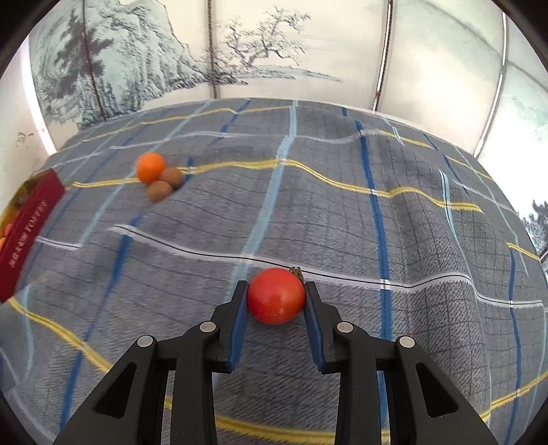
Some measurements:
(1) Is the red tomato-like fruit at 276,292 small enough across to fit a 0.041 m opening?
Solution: Yes.
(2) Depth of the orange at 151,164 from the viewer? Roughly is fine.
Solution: I'd estimate 19 cm.
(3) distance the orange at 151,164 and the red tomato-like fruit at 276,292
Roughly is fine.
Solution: Estimated: 19 cm.
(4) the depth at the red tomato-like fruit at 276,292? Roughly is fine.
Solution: It's about 10 cm away.
